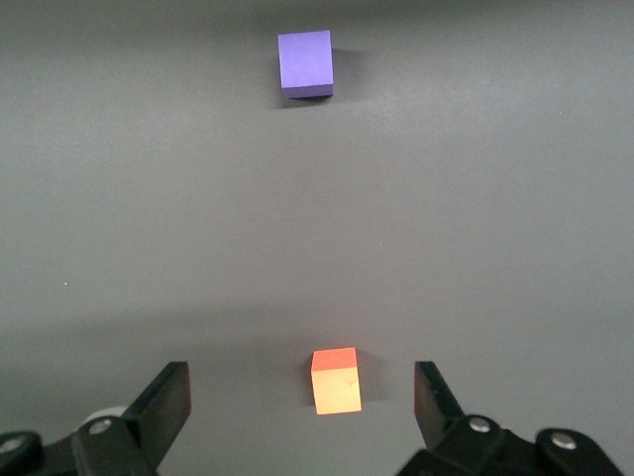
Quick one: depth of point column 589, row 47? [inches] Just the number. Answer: 19.0
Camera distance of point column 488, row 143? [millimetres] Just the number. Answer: 506
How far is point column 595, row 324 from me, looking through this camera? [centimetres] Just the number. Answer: 53.7
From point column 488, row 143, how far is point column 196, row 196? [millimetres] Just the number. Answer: 403
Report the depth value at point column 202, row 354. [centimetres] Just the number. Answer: 57.1
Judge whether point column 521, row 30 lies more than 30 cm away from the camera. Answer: yes
